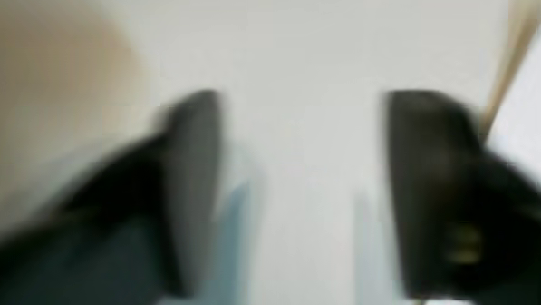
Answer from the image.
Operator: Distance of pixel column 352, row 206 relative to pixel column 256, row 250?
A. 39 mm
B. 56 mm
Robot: A
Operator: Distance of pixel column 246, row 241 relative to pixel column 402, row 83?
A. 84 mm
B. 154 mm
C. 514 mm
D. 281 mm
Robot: A
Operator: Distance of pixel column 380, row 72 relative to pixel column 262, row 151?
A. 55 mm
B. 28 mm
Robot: A
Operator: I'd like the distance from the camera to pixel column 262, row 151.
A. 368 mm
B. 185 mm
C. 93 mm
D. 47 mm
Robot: B
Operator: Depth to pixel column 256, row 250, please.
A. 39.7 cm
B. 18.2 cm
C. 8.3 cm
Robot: B
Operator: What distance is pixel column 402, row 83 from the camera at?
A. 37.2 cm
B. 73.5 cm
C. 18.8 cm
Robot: C
